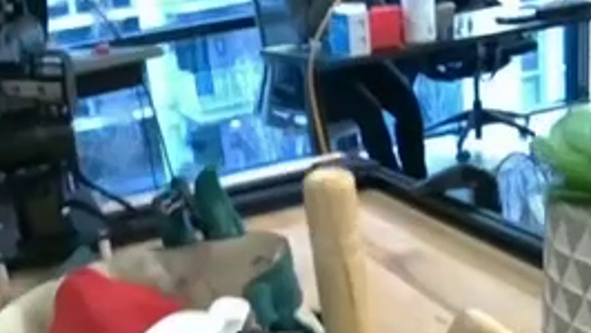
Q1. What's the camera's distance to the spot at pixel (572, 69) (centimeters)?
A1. 404.9 cm

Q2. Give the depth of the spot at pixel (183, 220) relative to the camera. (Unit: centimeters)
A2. 31.3 cm

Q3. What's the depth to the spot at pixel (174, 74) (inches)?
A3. 139.7 in

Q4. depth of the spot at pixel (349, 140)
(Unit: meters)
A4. 2.947 m

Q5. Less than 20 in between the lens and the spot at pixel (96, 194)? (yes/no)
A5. no

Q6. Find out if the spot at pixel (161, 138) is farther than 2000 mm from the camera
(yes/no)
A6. yes

